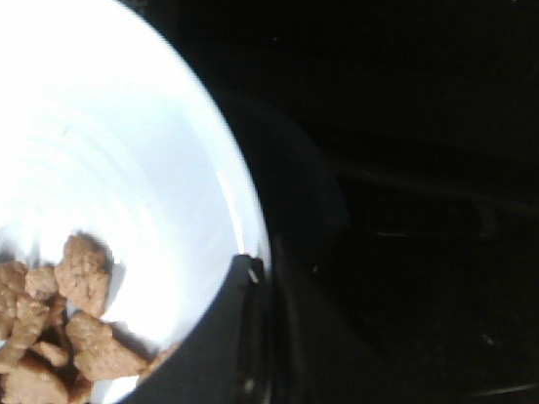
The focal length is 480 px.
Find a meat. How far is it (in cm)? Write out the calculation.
Location: (101, 359)
Endpoints: (68, 324), (122, 376)
Apparent size = sqrt((122 - 68)^2 + (376 - 324)^2) = 75 px
Actual size: about 2.2 cm
Depth = focal length * actual size / apparent size = 480 * 2.2 / 75 = 14.1 cm
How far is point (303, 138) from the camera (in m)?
0.173
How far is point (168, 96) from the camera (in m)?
0.125
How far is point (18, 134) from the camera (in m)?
0.149
